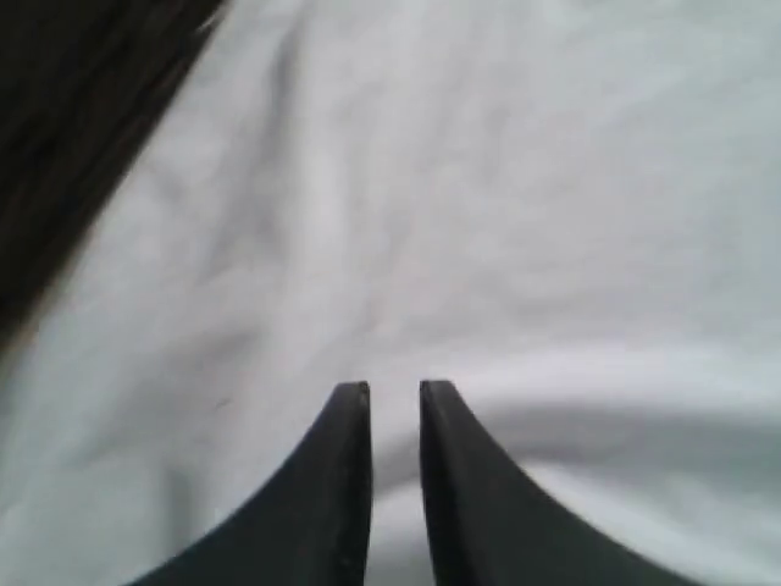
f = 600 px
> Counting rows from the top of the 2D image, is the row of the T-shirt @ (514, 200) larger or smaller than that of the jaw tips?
smaller
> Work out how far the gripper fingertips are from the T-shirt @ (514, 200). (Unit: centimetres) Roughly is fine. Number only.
14
